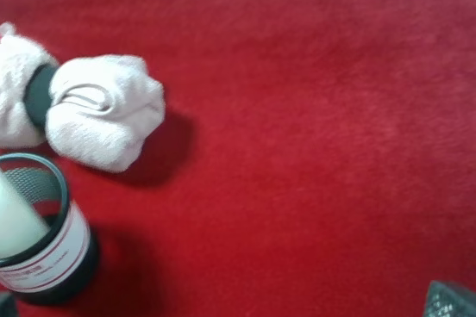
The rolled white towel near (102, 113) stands 8.7 cm high.
